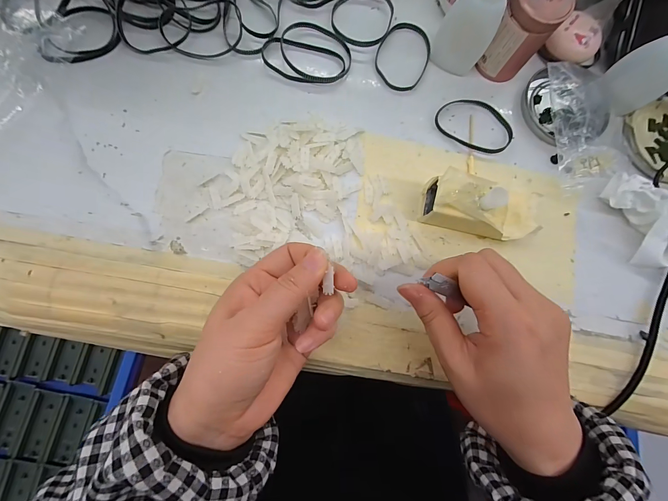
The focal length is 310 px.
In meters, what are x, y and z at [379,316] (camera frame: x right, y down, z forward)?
(0.036, 0.053, 0.247)

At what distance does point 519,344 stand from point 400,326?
96mm

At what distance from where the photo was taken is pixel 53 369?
0.474 meters

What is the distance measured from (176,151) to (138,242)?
0.266 feet

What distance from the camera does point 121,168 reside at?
0.251 metres

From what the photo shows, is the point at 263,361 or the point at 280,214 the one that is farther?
the point at 280,214

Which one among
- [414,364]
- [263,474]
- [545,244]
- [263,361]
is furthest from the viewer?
[545,244]

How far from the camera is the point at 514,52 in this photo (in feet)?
0.846

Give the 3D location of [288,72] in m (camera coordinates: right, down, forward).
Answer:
(-0.040, -0.156, 0.271)

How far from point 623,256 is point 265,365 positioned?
0.320m

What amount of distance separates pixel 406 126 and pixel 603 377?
0.871ft

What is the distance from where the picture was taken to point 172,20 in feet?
0.892

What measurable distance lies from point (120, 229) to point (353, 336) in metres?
0.204

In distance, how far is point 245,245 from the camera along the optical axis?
0.796ft

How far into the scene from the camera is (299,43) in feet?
0.902

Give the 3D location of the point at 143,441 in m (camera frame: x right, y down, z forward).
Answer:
(-0.092, 0.092, 0.148)

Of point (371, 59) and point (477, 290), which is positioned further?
point (371, 59)

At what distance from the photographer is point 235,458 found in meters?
0.182

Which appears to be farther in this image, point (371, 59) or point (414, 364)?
point (371, 59)

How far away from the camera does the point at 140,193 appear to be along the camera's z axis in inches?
9.79

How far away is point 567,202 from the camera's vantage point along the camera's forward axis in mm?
271

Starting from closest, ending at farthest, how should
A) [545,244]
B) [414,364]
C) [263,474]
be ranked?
[263,474] → [414,364] → [545,244]
